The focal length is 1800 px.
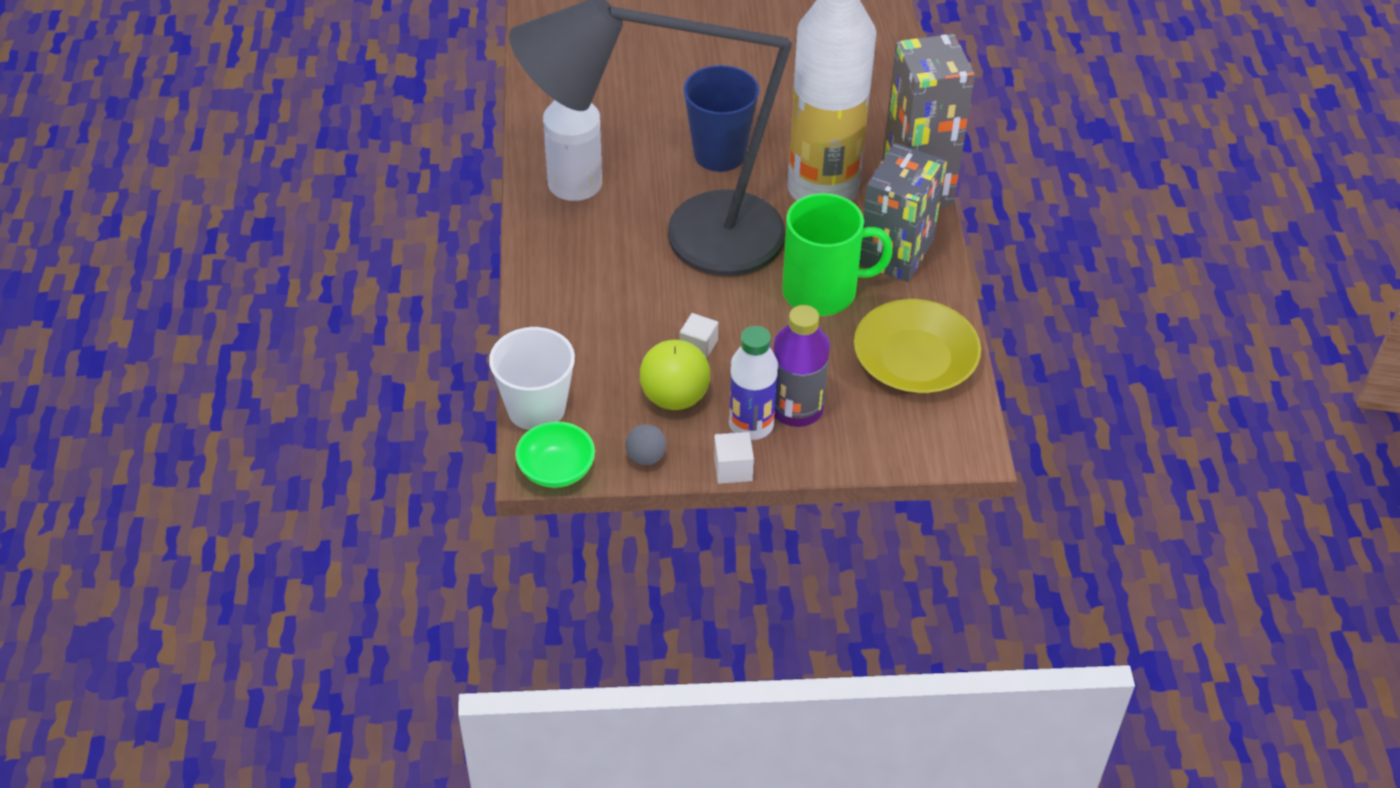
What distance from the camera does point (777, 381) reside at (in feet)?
6.245

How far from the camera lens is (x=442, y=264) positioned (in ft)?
11.163

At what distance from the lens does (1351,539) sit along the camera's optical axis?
9.858 ft

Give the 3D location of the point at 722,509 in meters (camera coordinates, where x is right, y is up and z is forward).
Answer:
(0.038, -0.195, 3.030)

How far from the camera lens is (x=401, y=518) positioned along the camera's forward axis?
301.0 centimetres

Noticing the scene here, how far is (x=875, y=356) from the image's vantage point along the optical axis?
6.555 feet

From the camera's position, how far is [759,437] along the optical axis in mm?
1927

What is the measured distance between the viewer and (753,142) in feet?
6.629

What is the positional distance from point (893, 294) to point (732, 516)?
1.015 metres

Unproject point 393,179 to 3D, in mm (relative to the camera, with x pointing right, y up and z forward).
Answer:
(-606, 424, 3556)

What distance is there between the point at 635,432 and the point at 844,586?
1.126 meters

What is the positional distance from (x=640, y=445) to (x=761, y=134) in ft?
1.290

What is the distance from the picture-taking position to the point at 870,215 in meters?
2.038

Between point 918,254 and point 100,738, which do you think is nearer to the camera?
point 918,254

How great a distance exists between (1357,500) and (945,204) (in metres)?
1.281

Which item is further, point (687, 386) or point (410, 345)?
point (410, 345)

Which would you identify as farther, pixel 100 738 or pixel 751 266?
pixel 100 738
